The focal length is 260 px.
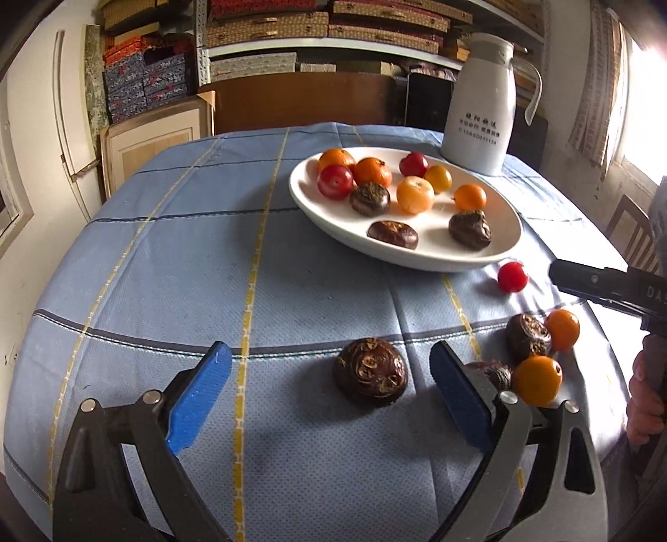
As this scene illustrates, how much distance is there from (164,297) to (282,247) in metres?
0.11

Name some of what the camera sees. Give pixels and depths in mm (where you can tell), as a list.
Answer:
- white thermos jug (480,104): 330 mm
- white oval plate (507,246)
- brown water chestnut (370,372)
- red fruit (512,277): 183 mm
- wooden chair (636,234)

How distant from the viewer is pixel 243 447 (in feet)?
0.36

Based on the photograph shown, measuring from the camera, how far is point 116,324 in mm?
153

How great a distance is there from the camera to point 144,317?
16.2 centimetres

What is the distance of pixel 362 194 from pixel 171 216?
22.2cm

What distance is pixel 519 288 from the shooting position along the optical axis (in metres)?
0.18

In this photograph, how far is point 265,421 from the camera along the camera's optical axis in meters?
0.12

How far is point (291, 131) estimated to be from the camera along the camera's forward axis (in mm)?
505

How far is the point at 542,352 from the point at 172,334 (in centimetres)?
26.2

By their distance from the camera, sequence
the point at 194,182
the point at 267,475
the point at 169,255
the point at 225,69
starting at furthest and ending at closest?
the point at 225,69
the point at 194,182
the point at 169,255
the point at 267,475

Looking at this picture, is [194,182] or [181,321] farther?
[194,182]

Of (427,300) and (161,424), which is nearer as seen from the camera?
(161,424)

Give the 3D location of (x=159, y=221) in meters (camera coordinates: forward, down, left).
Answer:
(0.252, -0.063, 0.203)

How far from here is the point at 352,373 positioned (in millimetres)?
128

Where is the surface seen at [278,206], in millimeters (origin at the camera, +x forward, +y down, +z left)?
(274, -75, 57)

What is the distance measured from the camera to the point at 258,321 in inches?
6.66

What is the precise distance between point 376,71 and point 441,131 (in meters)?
0.42
